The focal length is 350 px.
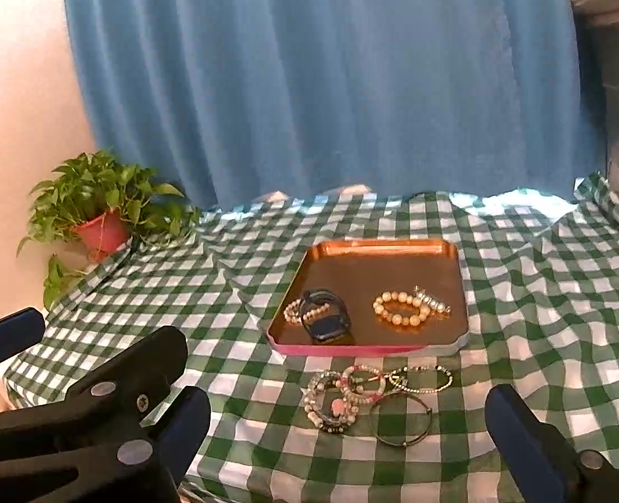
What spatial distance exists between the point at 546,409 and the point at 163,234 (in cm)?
92.6

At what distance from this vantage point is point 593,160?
1.848 ft

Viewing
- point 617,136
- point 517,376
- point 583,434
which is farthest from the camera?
point 617,136

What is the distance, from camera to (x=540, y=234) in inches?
20.15

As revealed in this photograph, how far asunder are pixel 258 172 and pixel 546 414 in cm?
80.5

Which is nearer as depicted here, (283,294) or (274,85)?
(283,294)

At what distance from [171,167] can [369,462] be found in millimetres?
844

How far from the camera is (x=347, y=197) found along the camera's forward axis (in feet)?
2.755

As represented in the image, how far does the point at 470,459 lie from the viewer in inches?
9.36

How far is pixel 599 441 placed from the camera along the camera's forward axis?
19.9cm

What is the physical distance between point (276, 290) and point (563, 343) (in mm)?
415

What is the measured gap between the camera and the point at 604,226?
0.501m

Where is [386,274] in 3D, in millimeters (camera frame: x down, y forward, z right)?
(35, 530, 119)

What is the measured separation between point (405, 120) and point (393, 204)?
0.193 metres

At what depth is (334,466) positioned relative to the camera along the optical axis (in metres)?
0.272

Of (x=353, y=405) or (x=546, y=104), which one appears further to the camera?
(x=546, y=104)

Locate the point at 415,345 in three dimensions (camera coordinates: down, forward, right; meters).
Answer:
(0.110, 0.385, 0.124)

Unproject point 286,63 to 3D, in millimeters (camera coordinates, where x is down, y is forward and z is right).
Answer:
(-406, 671, -58)

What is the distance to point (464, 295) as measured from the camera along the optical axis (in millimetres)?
417

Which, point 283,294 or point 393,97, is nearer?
point 283,294

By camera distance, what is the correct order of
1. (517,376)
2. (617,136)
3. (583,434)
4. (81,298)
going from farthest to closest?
(81,298) > (617,136) > (517,376) > (583,434)

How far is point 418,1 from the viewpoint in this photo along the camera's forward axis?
1.666 feet

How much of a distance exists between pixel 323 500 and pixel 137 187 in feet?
2.472
